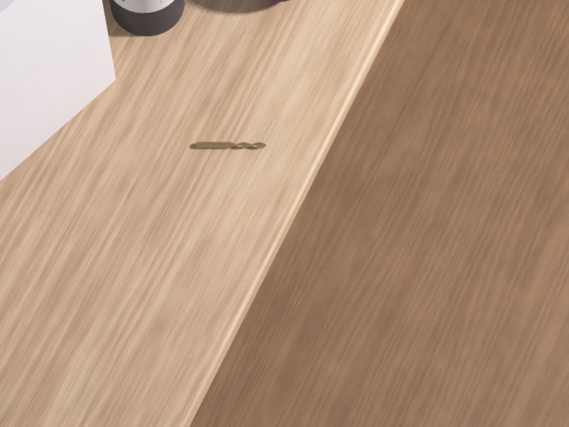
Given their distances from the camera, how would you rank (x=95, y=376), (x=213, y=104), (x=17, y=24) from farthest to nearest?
1. (x=213, y=104)
2. (x=95, y=376)
3. (x=17, y=24)

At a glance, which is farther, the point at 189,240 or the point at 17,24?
the point at 189,240

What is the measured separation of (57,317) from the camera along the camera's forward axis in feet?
4.087

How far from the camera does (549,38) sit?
227.9cm

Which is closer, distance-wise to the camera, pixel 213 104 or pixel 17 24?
pixel 17 24

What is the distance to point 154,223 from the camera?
4.180 feet

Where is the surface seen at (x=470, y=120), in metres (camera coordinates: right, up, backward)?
(0.249, 0.124, -2.234)

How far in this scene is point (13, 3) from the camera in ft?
3.591

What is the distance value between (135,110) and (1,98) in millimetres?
150

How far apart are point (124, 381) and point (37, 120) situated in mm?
208

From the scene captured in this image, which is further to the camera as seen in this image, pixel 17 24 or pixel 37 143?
pixel 37 143

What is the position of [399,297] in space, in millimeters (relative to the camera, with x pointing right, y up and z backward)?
(148, -108, -2143)

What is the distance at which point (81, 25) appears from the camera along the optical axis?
1.198 metres

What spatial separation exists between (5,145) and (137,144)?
0.108m

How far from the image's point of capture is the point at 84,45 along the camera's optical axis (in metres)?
1.225

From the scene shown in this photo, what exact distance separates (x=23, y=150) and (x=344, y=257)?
0.933m

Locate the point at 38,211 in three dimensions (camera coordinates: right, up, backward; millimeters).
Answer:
(-189, 1, -1276)

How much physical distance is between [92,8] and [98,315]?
0.753 feet

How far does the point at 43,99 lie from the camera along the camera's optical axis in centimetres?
123.9

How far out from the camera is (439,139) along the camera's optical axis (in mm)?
2223

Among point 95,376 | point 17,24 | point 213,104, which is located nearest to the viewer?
point 17,24

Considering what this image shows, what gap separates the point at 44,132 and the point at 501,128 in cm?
106.2

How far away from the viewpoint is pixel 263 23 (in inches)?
52.62
